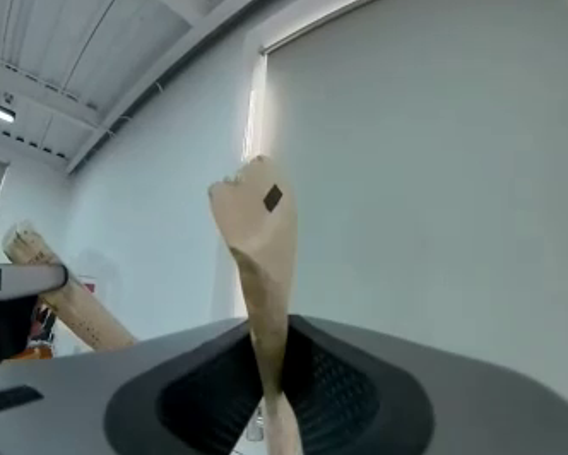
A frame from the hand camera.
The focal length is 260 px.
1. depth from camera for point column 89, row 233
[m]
It's roughly 2.199 m from the lens.
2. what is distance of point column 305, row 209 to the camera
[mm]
That's 1006 mm.
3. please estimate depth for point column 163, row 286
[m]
Roughly 1.195 m from the viewpoint.
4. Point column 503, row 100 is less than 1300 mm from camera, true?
Yes
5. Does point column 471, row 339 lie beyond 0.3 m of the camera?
Yes
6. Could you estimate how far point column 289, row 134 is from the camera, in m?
Depth: 1.138 m.
